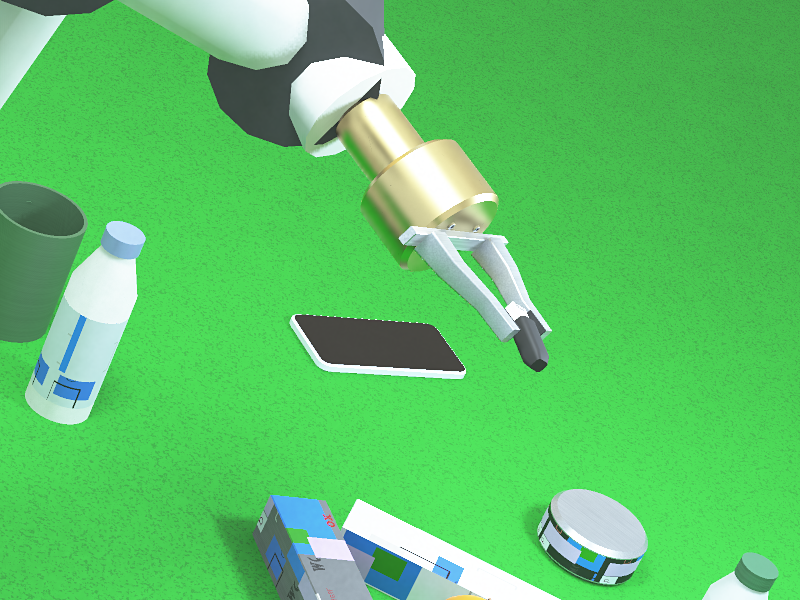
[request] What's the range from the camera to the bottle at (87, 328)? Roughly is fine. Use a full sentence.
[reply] The z-distance from the camera to the bottle at (87, 328) is 1.9 m.
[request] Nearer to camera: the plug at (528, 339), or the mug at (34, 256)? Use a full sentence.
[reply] The nearer to the camera, of the plug at (528, 339) and the mug at (34, 256), is the plug.
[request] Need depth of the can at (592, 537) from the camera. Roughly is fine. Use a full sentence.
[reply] The distance between the lens and the can at (592, 537) is 2.0 m.
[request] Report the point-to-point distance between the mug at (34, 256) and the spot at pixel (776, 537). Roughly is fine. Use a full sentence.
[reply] The distance of the mug at (34, 256) from the spot at pixel (776, 537) is about 0.7 m.
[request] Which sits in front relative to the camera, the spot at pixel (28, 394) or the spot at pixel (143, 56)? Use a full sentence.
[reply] Of the spot at pixel (28, 394) and the spot at pixel (143, 56), the one in front from the camera's view is the spot at pixel (28, 394).
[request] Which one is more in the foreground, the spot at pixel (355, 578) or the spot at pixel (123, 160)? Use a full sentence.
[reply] Of the spot at pixel (355, 578) and the spot at pixel (123, 160), nearest the camera position is the spot at pixel (355, 578).
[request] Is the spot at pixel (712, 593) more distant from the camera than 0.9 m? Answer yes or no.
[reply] Yes
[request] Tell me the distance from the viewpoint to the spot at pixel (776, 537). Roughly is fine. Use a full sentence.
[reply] Along the camera's viewing axis, the spot at pixel (776, 537) is 2.2 m out.
